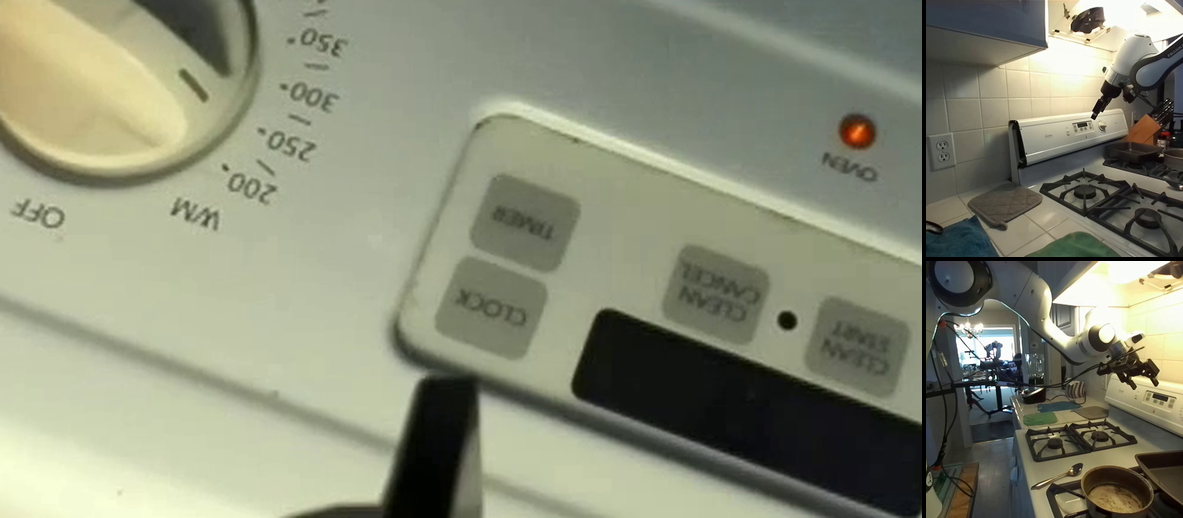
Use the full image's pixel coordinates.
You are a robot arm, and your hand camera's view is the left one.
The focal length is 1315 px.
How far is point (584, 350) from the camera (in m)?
0.25
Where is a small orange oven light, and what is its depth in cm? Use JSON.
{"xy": [856, 132], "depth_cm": 26.9}
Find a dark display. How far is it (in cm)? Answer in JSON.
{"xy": [758, 412], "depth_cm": 25.4}
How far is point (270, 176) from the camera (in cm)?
25.2
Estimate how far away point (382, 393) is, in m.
0.24
